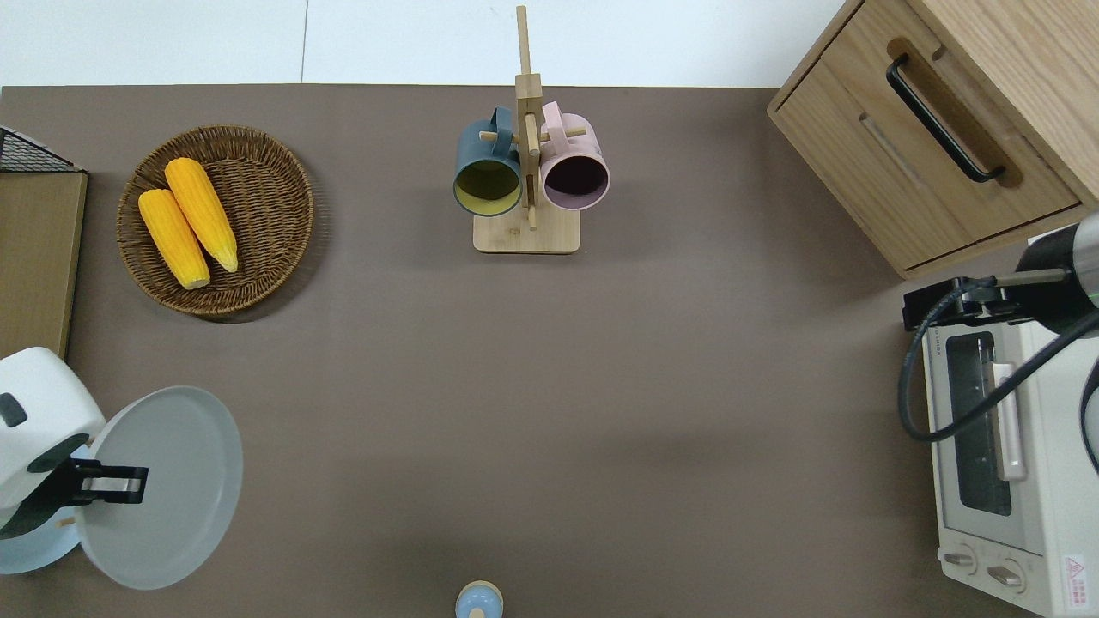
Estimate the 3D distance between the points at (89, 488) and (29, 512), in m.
0.052
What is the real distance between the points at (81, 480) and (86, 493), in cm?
1.1
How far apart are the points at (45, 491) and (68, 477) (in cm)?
2.1
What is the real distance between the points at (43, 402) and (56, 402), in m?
0.006
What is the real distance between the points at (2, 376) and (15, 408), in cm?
2.3
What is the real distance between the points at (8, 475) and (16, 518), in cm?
6.3
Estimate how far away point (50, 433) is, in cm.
34.7
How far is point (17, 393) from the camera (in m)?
0.349
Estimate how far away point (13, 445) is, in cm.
33.8
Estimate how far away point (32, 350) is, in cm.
36.4
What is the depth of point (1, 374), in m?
0.352
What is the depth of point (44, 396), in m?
0.353
